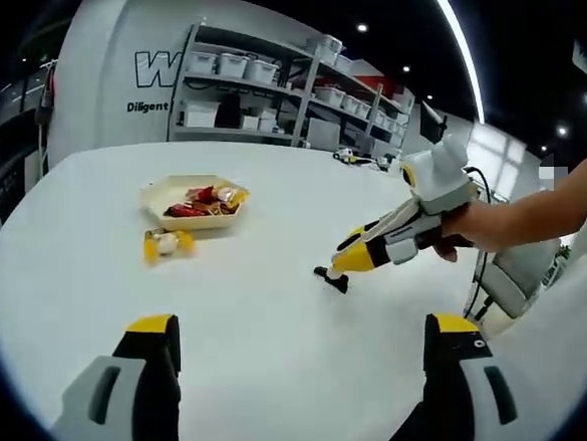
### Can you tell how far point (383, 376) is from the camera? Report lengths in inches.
around 6.3 inches

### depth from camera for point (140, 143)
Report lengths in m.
around 1.950 metres

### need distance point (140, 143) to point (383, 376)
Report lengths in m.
around 2.858 metres

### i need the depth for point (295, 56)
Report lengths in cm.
around 217.5 centimetres

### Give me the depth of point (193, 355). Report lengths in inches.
around 5.9 inches

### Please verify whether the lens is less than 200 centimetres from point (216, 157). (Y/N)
Y

